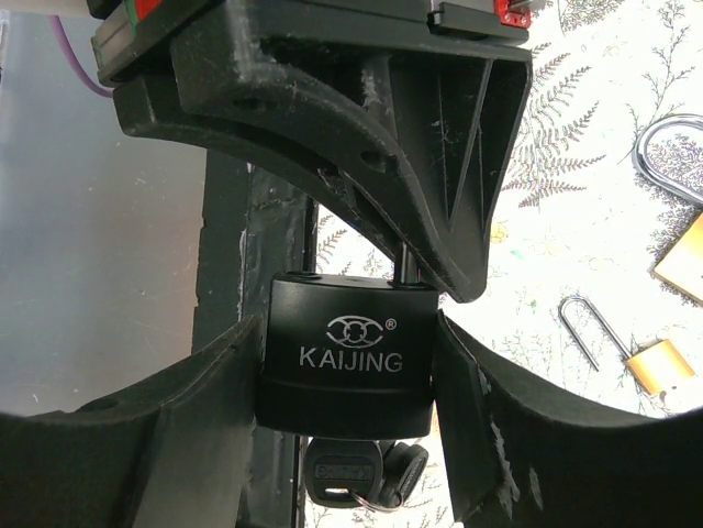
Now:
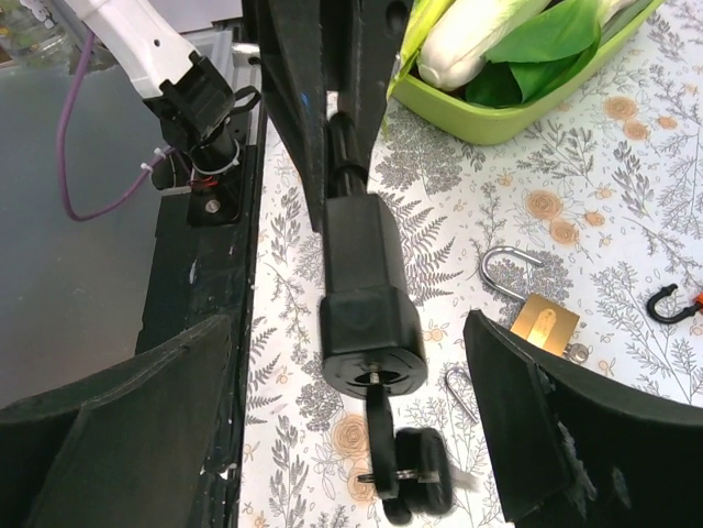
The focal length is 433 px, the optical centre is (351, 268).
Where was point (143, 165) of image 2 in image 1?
hidden
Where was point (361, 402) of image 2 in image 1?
hidden
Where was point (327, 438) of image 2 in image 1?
hidden
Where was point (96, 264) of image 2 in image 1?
[152, 149]
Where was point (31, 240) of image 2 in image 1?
[89, 122]
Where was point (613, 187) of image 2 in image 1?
out of view
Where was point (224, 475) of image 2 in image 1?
hidden
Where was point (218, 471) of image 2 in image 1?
hidden
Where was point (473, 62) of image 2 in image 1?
out of view
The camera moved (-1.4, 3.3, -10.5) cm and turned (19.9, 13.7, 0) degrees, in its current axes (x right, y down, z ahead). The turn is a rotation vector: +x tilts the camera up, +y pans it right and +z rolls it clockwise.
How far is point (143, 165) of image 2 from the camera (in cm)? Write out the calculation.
Match in image 1: hidden, so can't triangulate
Depth by eye ≈ 59.2 cm
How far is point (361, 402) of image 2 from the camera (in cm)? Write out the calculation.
Match in image 1: hidden, so can't triangulate
Depth by eye ≈ 41.7 cm
